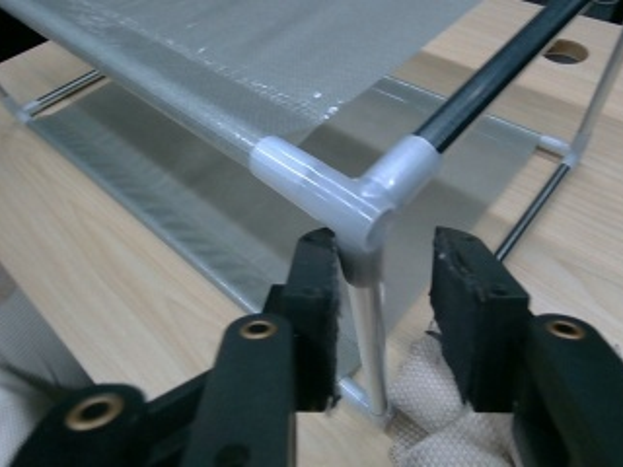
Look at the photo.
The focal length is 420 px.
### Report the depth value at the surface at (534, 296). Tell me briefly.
26.8 cm.

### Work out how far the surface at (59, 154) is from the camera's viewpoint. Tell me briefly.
Maybe 42.8 cm.

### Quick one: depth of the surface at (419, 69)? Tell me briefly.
It's about 44.0 cm away.

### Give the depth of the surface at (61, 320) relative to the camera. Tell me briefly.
The surface at (61, 320) sits about 31.4 cm away.

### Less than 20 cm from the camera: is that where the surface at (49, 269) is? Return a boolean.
false

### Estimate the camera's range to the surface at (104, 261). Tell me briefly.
Looks like 34.0 cm.

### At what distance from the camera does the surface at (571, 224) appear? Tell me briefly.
It's about 29.8 cm away.

